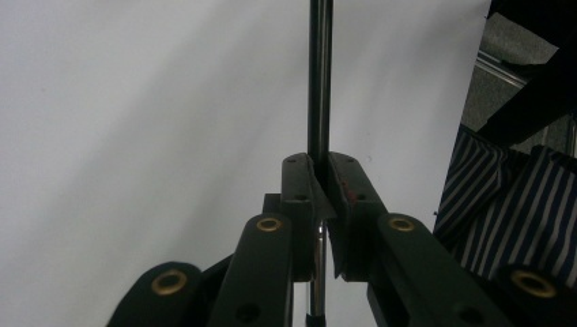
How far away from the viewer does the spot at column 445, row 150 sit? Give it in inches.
approx. 8.6 in
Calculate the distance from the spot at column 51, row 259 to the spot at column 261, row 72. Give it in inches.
approx. 6.4 in
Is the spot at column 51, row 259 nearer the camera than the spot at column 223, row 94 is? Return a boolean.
true
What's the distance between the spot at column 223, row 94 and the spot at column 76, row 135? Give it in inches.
approx. 3.5 in
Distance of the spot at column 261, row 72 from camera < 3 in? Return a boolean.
false
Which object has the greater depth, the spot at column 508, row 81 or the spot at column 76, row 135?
the spot at column 508, row 81
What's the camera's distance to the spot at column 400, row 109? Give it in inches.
approx. 8.7 in
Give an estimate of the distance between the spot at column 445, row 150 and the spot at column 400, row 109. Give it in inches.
approx. 1.8 in
